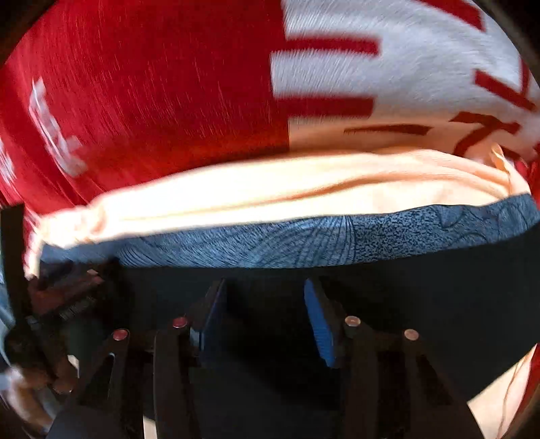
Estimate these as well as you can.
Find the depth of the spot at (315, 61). 8.4 cm
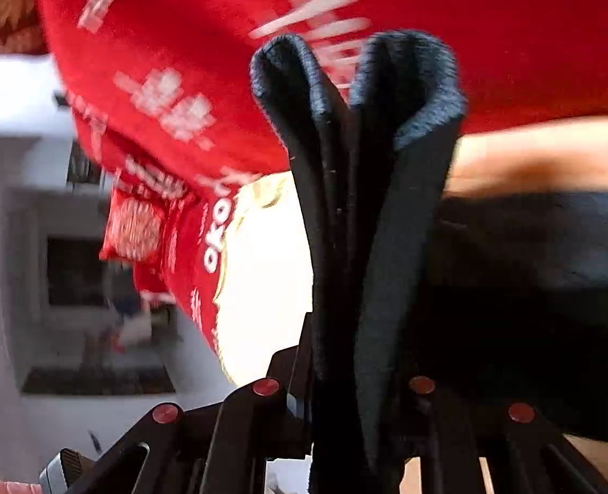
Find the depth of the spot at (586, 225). 16.8 cm
